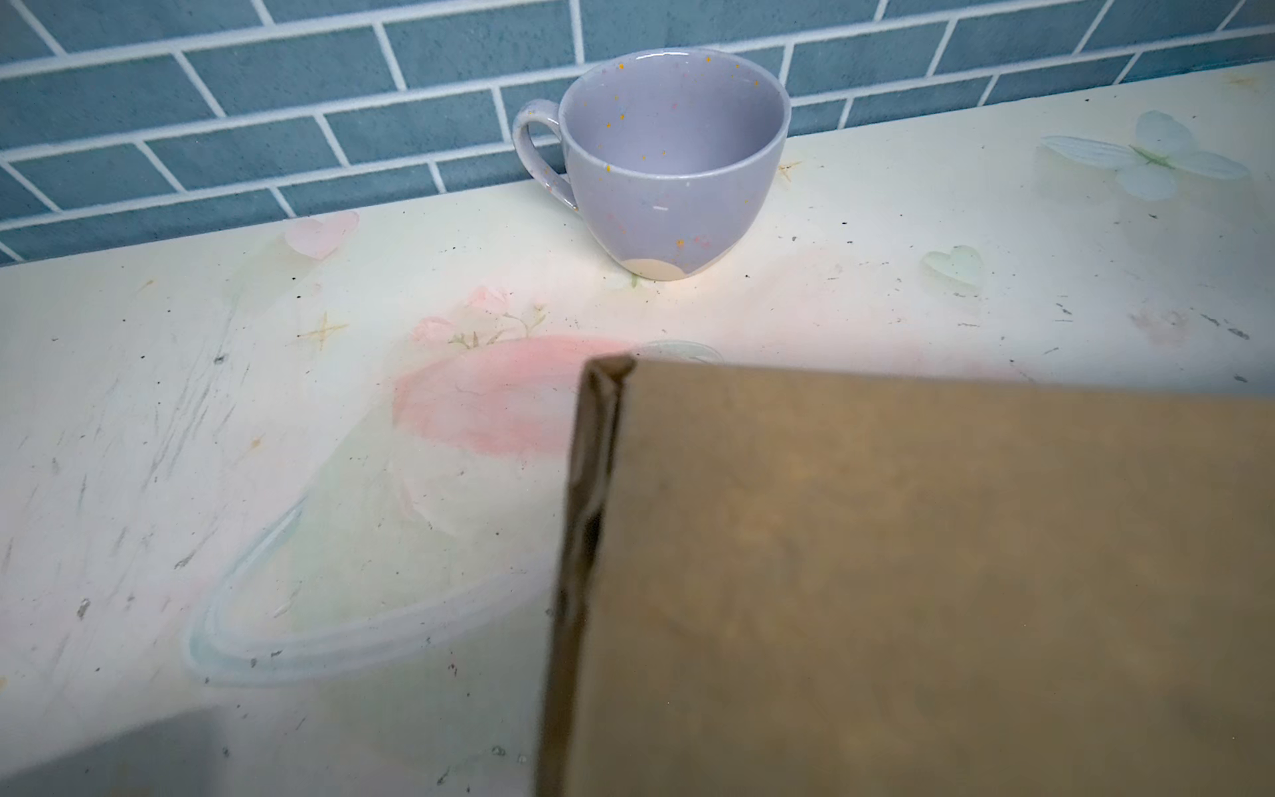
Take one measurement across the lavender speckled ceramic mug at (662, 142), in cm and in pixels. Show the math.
Physical size ≈ 12.3 cm
Edges: (584, 219), (747, 60)
Size in the image = √((747 − 584)² + (219 − 60)²) = 228 px
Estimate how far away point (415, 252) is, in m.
0.310
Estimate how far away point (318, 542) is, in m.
0.213
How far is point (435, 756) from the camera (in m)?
0.168
